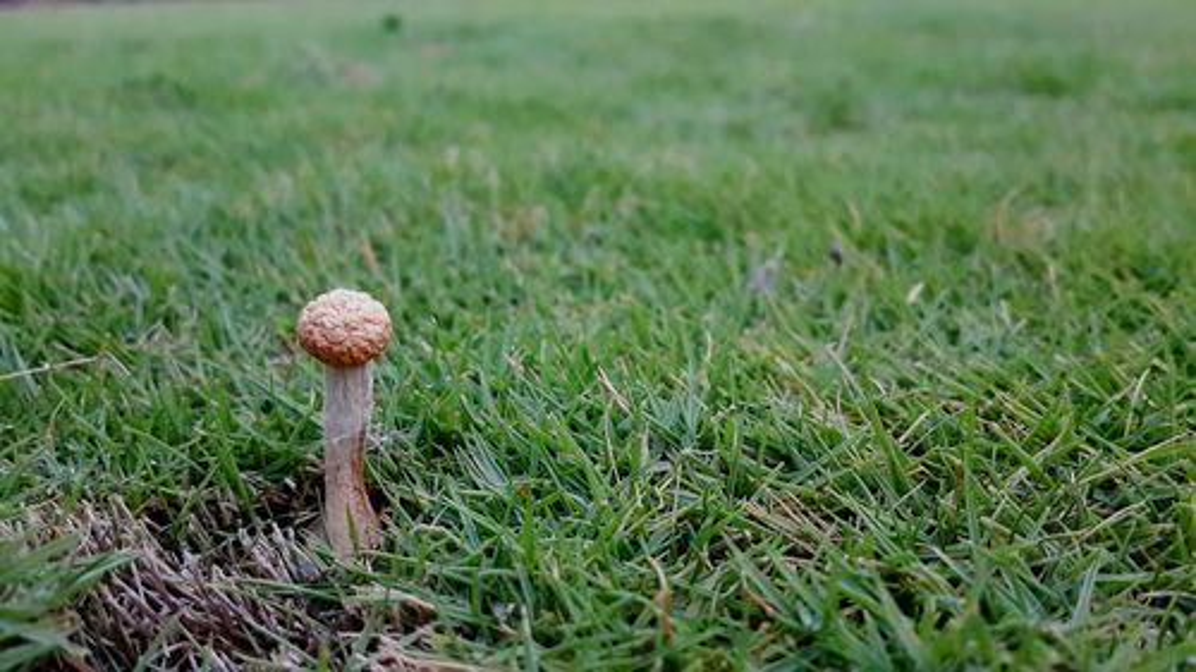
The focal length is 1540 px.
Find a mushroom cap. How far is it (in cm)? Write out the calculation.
Location: (343, 328)
Edges: (297, 328), (388, 328)
Size in pixels = 388 - 297 = 91 px
Physical size: about 2.5 cm
Depth = focal length * physical size / size in pixels = 1540 * 2.5 / 91 = 42.3 cm
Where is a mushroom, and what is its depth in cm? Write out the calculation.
Location: (345, 407)
Edges: (343, 290), (350, 556)
Size in pixels = sqrt((350 - 343)^2 + (556 - 290)^2) = 266 px
Physical size: about 7.6 cm
Depth = focal length * physical size / size in pixels = 1540 * 7.6 / 266 = 44.0 cm
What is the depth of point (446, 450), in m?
0.48
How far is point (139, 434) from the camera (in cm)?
47.2
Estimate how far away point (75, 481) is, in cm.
44.9
